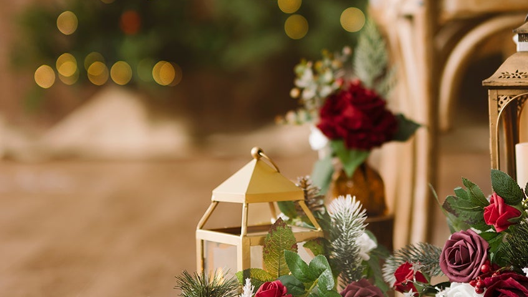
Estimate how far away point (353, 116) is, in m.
1.555
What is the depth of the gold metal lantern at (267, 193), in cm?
129.3
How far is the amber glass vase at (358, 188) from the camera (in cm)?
154.8
